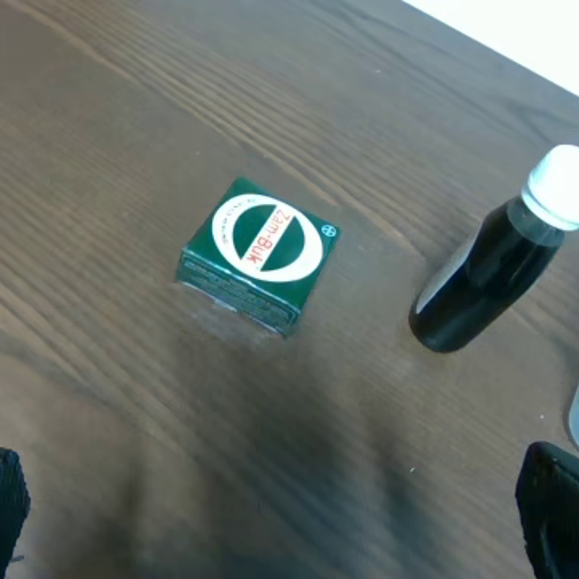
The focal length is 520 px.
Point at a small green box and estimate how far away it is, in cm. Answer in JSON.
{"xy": [258, 250], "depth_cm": 25.1}
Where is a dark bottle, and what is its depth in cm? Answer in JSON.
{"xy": [492, 267], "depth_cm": 23.3}
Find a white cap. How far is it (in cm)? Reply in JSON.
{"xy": [571, 185], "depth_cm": 20.2}
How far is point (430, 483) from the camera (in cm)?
23.2
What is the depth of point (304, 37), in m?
0.446
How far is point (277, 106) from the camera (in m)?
0.372
